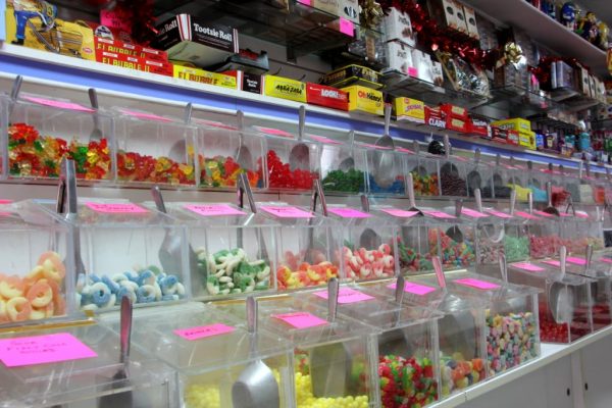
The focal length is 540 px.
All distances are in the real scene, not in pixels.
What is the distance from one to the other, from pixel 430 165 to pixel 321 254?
1048 millimetres

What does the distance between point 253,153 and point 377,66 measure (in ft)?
3.34

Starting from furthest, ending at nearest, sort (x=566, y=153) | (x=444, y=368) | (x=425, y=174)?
(x=566, y=153) → (x=425, y=174) → (x=444, y=368)

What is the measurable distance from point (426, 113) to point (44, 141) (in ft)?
6.01

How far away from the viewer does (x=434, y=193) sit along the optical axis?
251 cm

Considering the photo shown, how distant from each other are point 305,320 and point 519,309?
1.00 m

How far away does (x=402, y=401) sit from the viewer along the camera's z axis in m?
1.34

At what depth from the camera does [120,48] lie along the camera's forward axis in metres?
1.58

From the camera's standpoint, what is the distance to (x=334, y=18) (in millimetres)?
2178

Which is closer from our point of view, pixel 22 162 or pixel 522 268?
pixel 22 162

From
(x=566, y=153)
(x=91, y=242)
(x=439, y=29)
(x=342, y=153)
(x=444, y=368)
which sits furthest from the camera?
(x=566, y=153)

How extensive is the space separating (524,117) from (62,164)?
12.1 ft

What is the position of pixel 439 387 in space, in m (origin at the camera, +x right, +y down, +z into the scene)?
(0.36, 0.49, 1.44)

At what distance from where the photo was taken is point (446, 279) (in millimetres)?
2049

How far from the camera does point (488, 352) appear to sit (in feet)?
5.54

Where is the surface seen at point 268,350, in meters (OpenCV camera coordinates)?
(-0.07, 0.29, 1.07)

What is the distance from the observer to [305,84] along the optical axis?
2107 millimetres

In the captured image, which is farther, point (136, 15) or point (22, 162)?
point (136, 15)

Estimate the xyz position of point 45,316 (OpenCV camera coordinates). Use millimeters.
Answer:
(-500, 216, 1029)

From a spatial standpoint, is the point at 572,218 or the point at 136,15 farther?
the point at 572,218

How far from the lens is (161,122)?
1593mm

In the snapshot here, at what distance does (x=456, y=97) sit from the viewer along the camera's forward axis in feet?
10.2

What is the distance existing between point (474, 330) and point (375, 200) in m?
0.70
